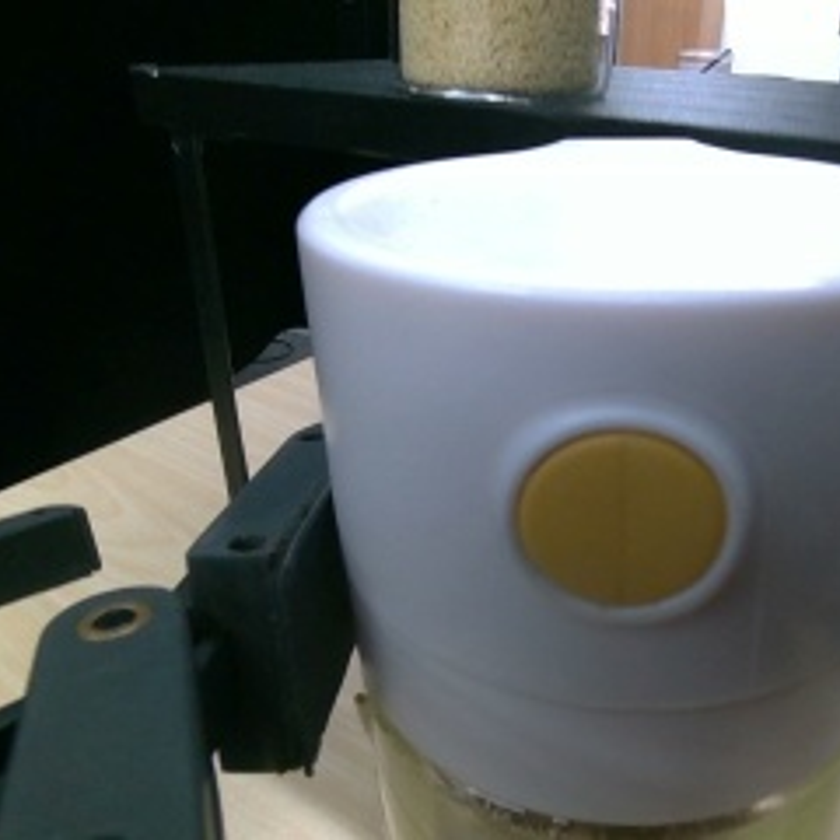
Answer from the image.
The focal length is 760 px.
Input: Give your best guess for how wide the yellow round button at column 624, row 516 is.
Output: 15 millimetres
